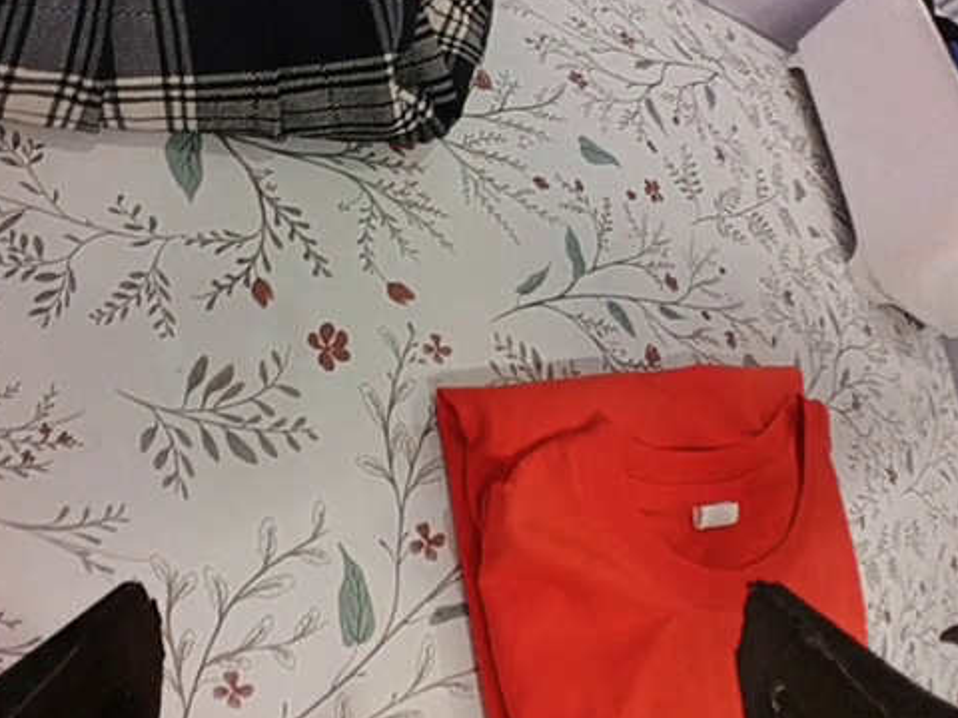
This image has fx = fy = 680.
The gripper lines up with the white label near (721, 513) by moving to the right.
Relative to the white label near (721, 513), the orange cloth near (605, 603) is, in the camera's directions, 72 mm to the left, 10 mm down and 65 mm back.
